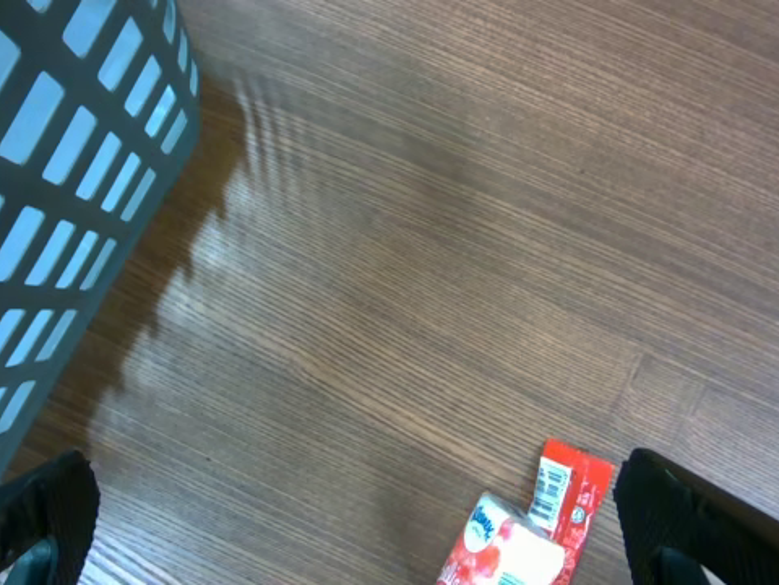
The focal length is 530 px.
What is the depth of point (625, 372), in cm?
28.1
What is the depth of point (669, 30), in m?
0.301
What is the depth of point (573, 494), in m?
0.268
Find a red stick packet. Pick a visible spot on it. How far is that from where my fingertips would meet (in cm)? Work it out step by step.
Where the fingertips would meet: at (354, 480), depth ≈ 9.5 cm
Red stick packet: at (573, 481), depth ≈ 27.0 cm
Forward = object depth − fingertip depth = 27.0 − 9.5 = 17.5 cm
Right of the fingertips ≈ 11.1 cm
Down from the fingertips ≈ 6.3 cm
Total distance = √(forward² + right² + down²) = √(17.5² + 11.1² + 6.3²) = 21.7 cm
